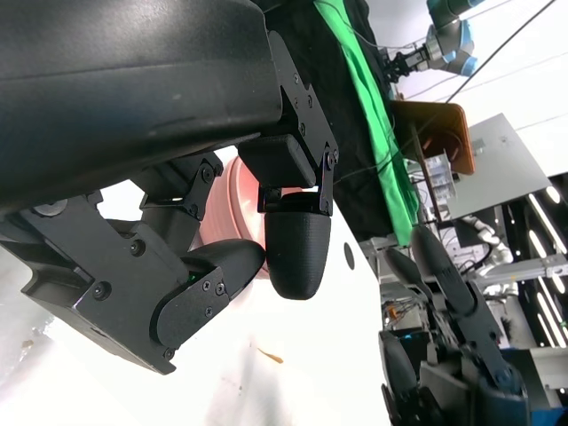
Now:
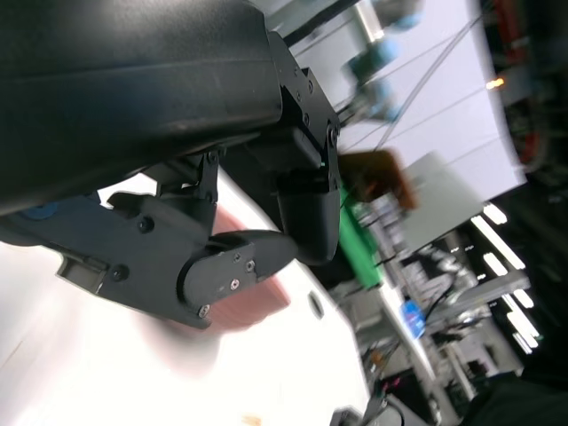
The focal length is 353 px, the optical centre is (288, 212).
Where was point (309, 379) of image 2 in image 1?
[332, 325]
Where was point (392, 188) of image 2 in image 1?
[447, 150]
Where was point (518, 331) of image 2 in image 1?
[544, 313]
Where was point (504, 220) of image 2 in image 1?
[558, 201]
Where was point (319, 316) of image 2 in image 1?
[352, 266]
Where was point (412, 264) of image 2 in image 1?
[448, 228]
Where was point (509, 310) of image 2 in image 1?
[541, 291]
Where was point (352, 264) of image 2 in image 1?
[392, 219]
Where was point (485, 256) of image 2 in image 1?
[531, 235]
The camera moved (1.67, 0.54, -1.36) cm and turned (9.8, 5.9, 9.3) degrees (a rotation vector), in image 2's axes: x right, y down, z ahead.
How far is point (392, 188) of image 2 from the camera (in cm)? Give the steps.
Match in image 1: (447, 150)
Lens distortion: small
Corrected for the turn = (447, 150) rotated by (-9.8, -5.9, -9.3) degrees = (396, 191)
Disparity in x = 396 - 392 = 4 px, too small to triangulate
Depth by eye ≈ 121.6 cm
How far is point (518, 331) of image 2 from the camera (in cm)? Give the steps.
Match in image 1: (544, 313)
Lens distortion: small
Corrected for the turn = (544, 313) rotated by (-9.8, -5.9, -9.3) degrees = (521, 332)
Disparity in x = 521 - 518 = 3 px, too small to triangulate
Depth by eye ≈ 366.6 cm
